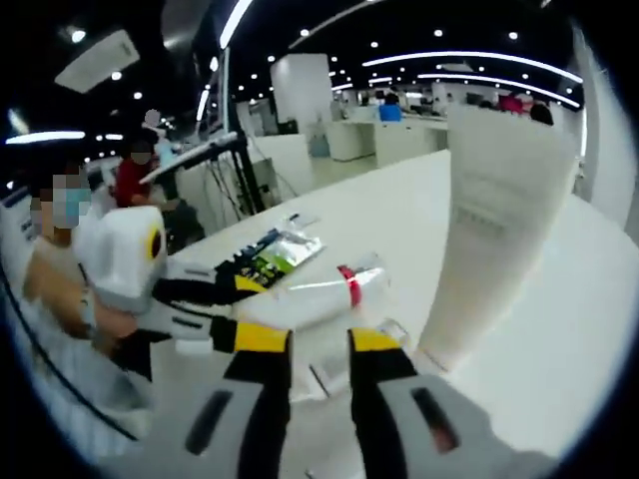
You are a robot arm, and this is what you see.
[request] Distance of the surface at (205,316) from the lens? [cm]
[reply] 15.6
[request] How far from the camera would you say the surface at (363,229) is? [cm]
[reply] 44.5
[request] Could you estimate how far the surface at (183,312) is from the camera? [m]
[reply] 0.144
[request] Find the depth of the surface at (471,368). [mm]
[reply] 142
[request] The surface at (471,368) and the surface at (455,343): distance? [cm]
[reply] 3.9
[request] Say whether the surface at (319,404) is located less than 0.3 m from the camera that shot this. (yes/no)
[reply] Yes
